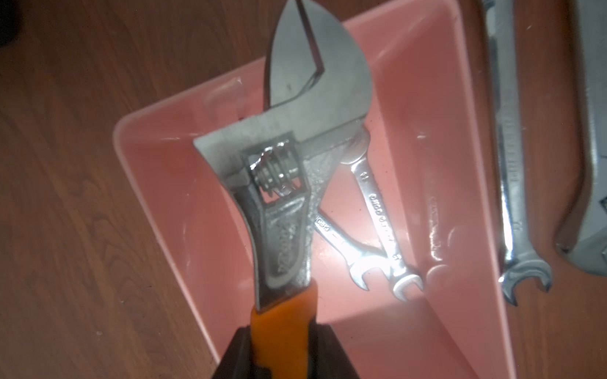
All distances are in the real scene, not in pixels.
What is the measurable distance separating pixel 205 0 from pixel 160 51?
4.8 centimetres

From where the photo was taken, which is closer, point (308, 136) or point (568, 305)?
point (308, 136)

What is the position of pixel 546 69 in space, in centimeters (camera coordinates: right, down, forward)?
(16.8, -7.8, 18.3)

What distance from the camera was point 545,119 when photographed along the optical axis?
0.191 metres

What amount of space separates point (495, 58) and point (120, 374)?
43.2 centimetres

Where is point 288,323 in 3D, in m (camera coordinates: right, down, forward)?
(-0.005, 0.041, 0.081)

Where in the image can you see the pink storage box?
(167, 165)

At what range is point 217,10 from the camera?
0.171 metres

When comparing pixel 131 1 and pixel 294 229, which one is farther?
pixel 131 1

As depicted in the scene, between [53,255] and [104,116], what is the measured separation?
14.0cm

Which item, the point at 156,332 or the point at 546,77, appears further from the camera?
the point at 156,332

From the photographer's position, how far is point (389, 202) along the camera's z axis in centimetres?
20.4

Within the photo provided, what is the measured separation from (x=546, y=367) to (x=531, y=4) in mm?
293

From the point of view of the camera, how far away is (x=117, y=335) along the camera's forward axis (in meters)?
0.239

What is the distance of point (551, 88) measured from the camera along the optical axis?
7.33 inches

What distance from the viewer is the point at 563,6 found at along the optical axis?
0.174 meters

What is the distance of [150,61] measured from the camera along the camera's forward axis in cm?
17.8

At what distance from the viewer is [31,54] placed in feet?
0.575
